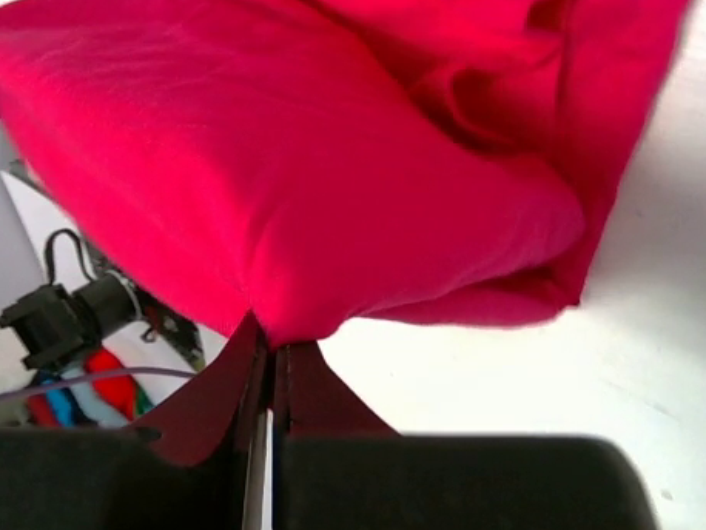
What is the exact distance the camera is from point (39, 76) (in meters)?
0.184

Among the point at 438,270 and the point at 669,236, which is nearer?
the point at 438,270

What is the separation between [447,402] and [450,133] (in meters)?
0.194

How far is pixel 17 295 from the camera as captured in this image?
0.886 meters

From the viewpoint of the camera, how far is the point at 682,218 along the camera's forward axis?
23.9 cm

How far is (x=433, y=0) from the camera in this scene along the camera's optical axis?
250 millimetres

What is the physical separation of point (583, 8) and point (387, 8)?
84mm

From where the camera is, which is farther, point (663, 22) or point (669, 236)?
point (669, 236)

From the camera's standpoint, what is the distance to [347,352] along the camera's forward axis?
1.447 feet

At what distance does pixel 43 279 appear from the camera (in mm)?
910

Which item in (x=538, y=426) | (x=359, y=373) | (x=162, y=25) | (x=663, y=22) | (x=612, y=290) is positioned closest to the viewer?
(x=663, y=22)

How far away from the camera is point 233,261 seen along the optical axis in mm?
148

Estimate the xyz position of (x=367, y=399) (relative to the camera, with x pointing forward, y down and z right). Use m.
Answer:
(0.455, 0.100, 0.010)

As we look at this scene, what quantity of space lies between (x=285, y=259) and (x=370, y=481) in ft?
0.366

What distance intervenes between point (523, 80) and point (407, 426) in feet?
0.878

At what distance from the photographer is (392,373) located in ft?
1.366

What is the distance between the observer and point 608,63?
0.733ft

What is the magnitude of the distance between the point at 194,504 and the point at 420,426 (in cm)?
39.0

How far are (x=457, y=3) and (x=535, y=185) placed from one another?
0.081m

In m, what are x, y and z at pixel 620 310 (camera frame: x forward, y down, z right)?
(0.276, 0.020, 0.118)

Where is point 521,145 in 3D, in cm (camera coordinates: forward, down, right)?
(25.7, -5.0, 7.0)

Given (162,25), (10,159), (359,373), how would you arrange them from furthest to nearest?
(10,159) → (359,373) → (162,25)

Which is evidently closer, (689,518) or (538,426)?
(689,518)
